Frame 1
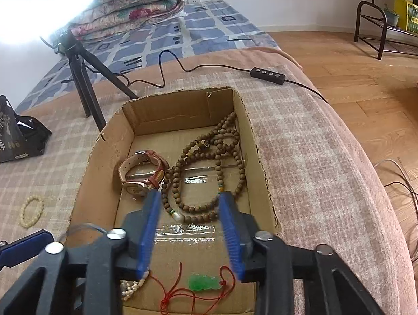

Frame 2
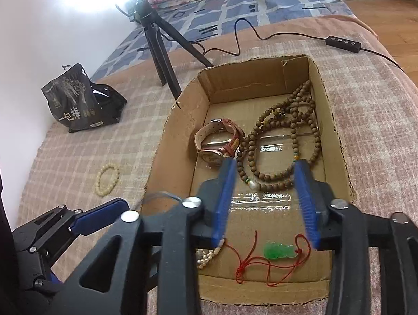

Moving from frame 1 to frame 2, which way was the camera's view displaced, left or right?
left
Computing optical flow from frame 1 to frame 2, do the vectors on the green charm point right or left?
right
